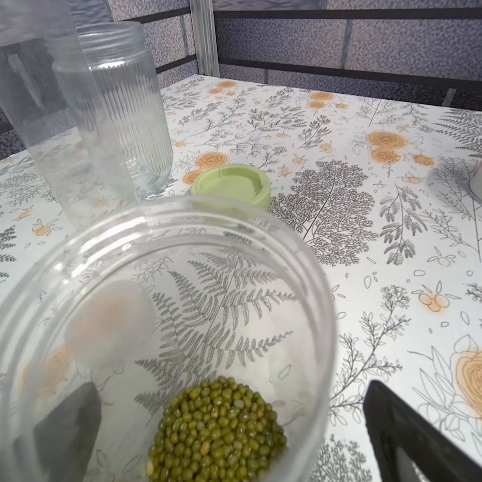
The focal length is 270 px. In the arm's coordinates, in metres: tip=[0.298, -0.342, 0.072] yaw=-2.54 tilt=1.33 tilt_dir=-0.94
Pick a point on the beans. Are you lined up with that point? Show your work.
Beans: pixel (218, 426)
Going straight down, the gripper lands at: (237, 432)
Gap right in the picture: about -0.008 m
Gap up in the picture: about 0.002 m
Picture right, in the arm's axes = (cos(yaw), sin(yaw)) = (cos(-2.54), sin(-2.54)) = (-0.824, -0.566)
Picture up, in the arm's axes = (-sin(yaw), cos(yaw)) = (0.566, -0.824)
Move = gap right * picture right + gap up * picture up = -0.008 * (-0.824, -0.566) + 0.002 * (0.566, -0.824) = (0.008, 0.003) m
Goal = tip + move = (0.298, -0.342) + (0.008, 0.003) = (0.306, -0.339) m
Length of the move = sqrt(0.008^2 + 0.003^2) = 0.009 m
Lined up (within 0.02 m)? 0.009 < 0.02, so yes
